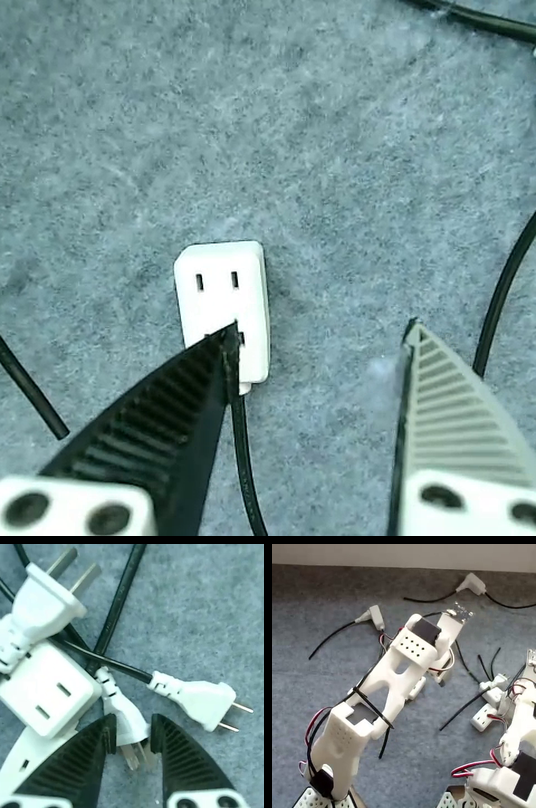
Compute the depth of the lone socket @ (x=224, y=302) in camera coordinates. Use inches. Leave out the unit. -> 6.8
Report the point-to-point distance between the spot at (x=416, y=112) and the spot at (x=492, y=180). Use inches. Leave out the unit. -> 1.5
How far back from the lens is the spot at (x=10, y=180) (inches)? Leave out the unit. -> 7.1
